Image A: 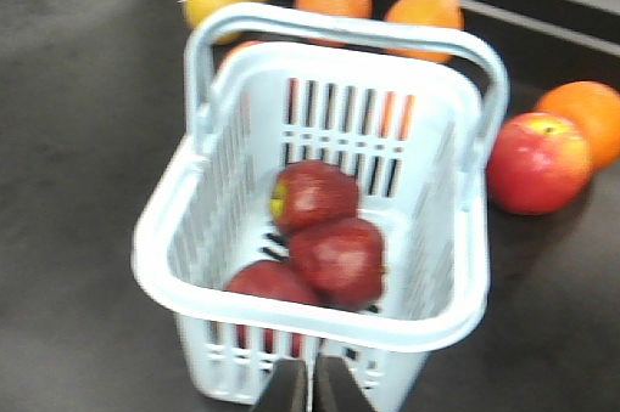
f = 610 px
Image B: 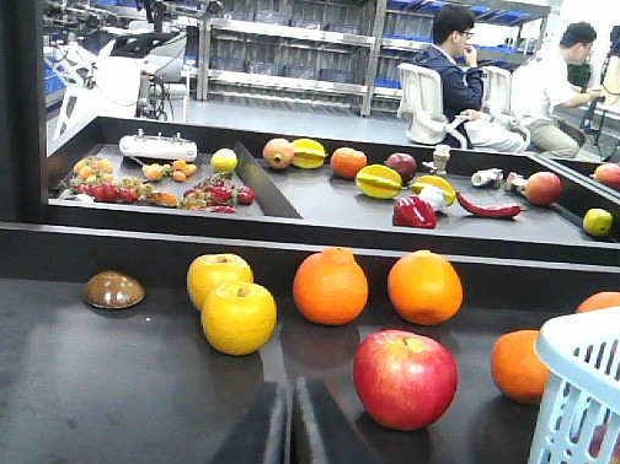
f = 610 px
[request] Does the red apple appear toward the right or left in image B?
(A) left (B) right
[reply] (B) right
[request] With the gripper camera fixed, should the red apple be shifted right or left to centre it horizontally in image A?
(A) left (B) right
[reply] (A) left
